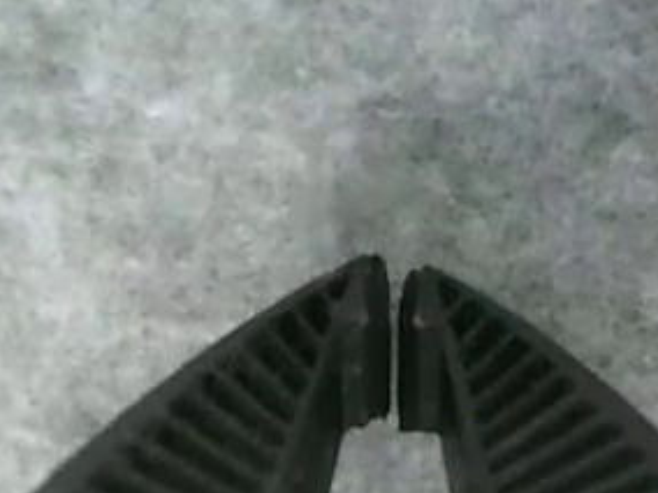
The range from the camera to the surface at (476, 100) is 5 inches.
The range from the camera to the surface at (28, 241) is 5 inches.
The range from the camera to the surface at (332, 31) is 5 inches.
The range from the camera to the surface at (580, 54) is 5 inches.
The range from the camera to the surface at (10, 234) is 5 inches.
